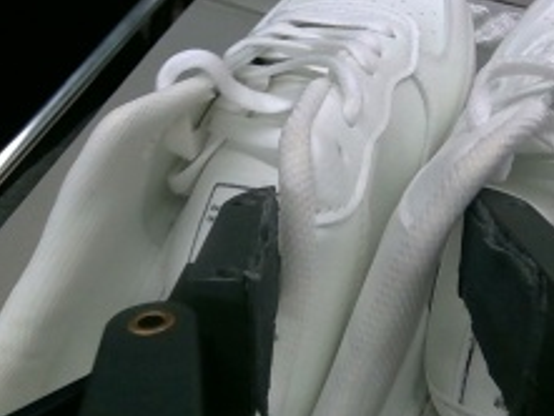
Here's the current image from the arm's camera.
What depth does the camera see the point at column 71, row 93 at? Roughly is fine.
32 cm.
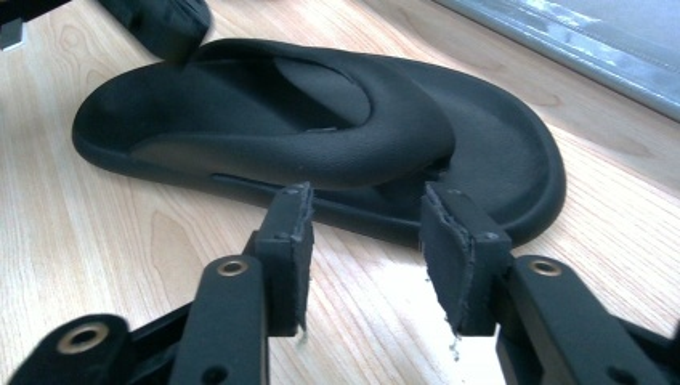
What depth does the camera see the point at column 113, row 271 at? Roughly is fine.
19 cm.
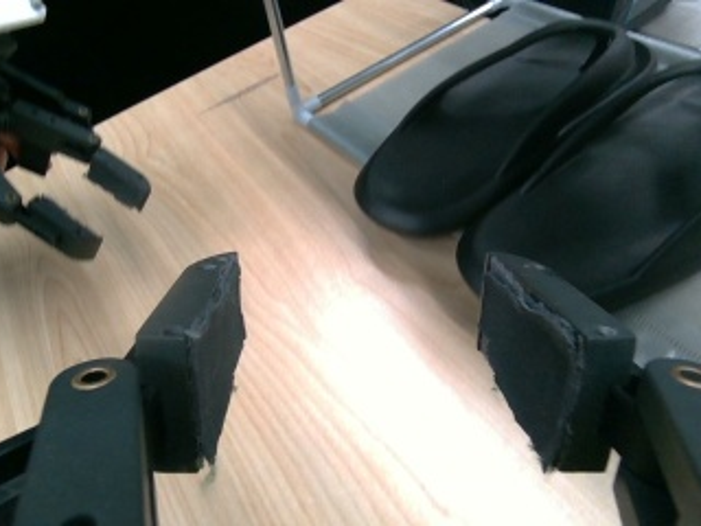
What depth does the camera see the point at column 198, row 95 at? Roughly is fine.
48 cm.
